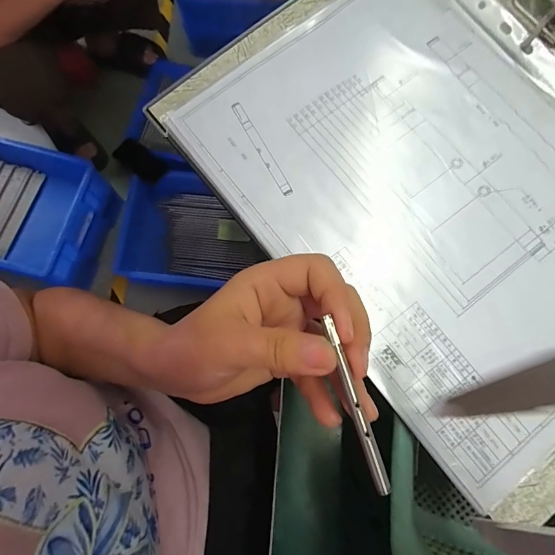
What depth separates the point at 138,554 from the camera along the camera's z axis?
238mm

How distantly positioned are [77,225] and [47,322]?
2.305 ft

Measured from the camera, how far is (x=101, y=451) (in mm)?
249

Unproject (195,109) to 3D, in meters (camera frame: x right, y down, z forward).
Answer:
(-0.055, -0.114, 0.259)

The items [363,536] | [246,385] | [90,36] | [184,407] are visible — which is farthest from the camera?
[90,36]

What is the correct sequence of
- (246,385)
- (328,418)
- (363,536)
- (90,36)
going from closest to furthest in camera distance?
(328,418)
(246,385)
(363,536)
(90,36)

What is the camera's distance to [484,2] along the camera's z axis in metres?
0.26

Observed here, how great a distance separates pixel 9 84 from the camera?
2.778 ft

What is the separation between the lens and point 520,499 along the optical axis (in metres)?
0.21

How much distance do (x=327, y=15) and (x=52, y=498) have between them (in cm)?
34.9

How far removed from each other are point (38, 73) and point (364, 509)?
1.03 metres

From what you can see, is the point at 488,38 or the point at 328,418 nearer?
the point at 328,418

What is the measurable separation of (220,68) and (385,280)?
184mm

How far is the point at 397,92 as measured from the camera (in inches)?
10.09

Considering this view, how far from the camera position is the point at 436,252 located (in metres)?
0.23

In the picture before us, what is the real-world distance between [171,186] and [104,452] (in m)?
0.90

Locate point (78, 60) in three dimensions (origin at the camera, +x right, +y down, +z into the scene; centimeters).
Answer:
(-57.3, -62.3, 109.8)

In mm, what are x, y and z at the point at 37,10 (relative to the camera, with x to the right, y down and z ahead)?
(-445, -494, 706)

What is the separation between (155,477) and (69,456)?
118mm

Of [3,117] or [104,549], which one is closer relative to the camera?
[104,549]

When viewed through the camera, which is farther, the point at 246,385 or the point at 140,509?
the point at 140,509

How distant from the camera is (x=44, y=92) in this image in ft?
2.99

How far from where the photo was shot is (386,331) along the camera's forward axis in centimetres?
22.4
